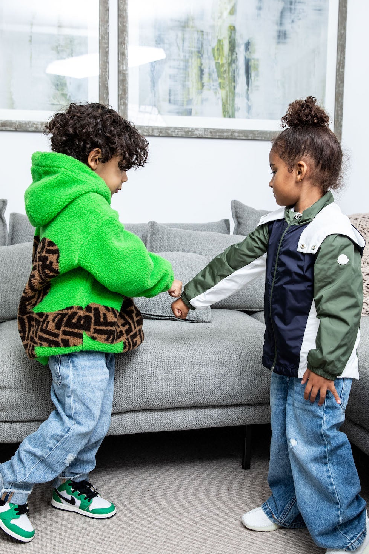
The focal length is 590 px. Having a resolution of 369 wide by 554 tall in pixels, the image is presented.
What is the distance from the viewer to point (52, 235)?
4.86 feet

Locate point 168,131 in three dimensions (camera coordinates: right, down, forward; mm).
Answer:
(-74, -677, 2780)

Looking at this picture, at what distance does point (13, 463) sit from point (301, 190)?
1.00 metres

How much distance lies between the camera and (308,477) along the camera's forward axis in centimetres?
140

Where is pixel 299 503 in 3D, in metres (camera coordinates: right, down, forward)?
(0.28, 0.55, 1.41)

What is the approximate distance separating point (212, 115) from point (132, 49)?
46 cm

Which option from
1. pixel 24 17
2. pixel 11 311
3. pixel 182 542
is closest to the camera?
pixel 182 542

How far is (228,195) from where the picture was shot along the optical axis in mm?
2915

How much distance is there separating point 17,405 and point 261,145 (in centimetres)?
179

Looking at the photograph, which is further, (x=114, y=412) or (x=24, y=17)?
(x=24, y=17)

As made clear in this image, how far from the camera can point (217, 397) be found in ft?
5.96

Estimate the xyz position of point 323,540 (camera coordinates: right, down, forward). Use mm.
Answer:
(332, 630, 1387)

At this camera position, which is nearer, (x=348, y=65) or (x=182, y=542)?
(x=182, y=542)

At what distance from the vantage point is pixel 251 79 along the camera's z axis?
2.83 m

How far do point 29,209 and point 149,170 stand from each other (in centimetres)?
135

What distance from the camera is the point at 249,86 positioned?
9.29 feet

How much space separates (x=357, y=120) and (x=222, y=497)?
2.06m

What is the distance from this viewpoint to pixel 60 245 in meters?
1.46

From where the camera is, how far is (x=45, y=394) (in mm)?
1695

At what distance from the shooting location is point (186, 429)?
2.18m

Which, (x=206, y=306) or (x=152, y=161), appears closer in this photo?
(x=206, y=306)

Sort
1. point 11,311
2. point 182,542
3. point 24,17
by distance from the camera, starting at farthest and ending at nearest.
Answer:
point 24,17 > point 11,311 > point 182,542

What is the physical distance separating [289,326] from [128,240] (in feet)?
1.52
